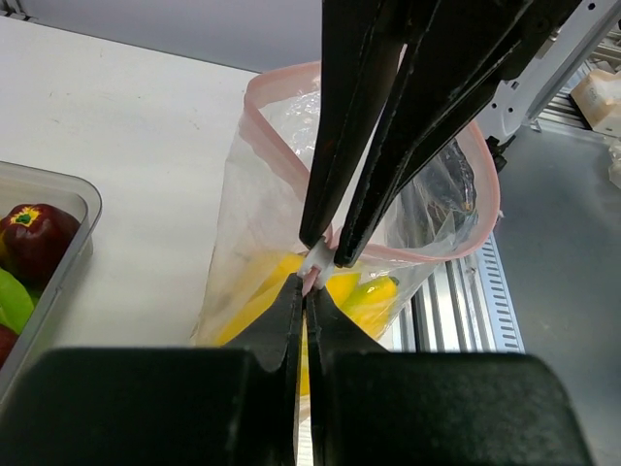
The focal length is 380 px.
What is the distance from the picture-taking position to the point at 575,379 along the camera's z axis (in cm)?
46.0

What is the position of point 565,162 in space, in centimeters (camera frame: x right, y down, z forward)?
(48.9, -14.3, 72.3)

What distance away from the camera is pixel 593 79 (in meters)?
0.826

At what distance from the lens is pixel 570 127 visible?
2.634 ft

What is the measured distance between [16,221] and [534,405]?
1.380 feet

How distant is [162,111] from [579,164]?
2.522 feet

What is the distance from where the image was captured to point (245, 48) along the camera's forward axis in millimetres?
731

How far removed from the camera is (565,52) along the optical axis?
0.371m

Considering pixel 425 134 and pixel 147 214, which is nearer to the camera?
pixel 425 134

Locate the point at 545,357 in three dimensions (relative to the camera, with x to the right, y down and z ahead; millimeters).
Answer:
(293, 152, 469)

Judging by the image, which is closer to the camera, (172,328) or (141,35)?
(172,328)

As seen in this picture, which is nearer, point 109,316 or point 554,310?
point 109,316

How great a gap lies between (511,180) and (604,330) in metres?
0.275

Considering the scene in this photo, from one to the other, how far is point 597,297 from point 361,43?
62.6 centimetres

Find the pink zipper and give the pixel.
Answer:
[257, 126]

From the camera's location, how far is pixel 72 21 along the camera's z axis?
707mm

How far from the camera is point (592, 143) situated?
78.4 centimetres

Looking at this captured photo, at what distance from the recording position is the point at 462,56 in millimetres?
76
